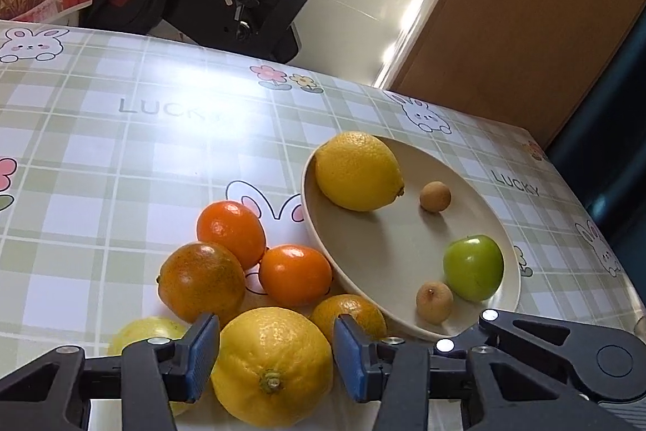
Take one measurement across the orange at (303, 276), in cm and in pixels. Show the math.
Physical span ≈ 4.1 cm
Edges: (258, 276), (332, 276)
Span in the image = 332 - 258 = 74 px
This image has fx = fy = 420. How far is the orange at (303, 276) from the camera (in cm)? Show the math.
Depth = focal length · physical span / span in the image = 420 · 4.1 / 74 = 23.3 cm
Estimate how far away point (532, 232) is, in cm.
39.0
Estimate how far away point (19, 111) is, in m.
0.269
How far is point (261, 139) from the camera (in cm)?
33.8
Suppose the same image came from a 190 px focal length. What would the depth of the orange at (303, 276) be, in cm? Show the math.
Depth = focal length · physical span / span in the image = 190 · 4.1 / 74 = 10.5 cm
